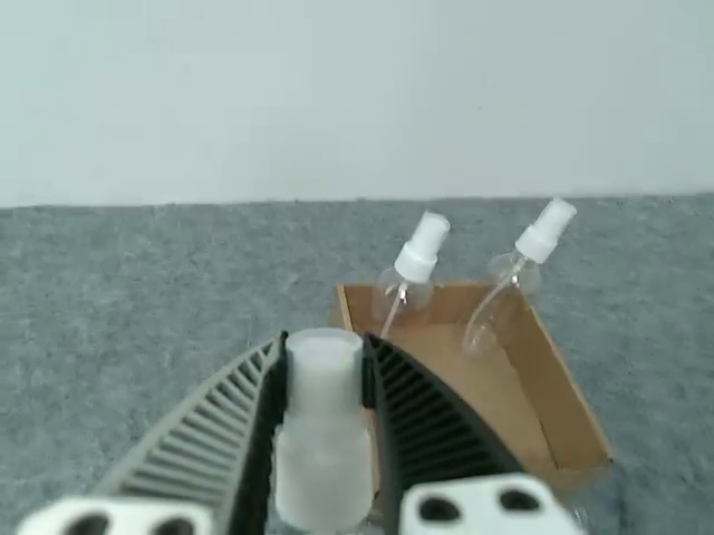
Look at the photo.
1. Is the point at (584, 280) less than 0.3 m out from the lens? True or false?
False.
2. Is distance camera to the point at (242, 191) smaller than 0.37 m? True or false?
False.
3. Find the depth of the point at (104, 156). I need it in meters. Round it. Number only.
0.44
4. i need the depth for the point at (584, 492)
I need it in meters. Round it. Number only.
0.33
